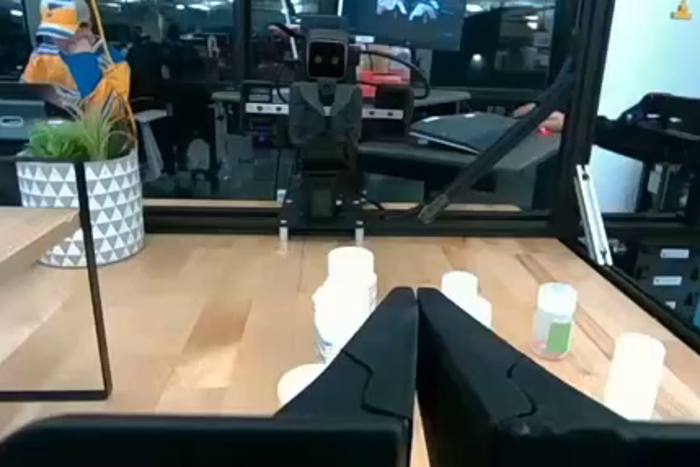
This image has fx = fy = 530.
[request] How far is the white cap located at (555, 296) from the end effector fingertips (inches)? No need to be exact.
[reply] about 15 inches
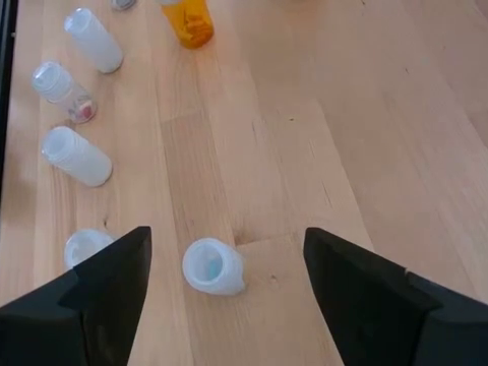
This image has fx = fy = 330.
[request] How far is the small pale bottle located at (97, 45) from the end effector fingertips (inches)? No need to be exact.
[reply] about 11 inches
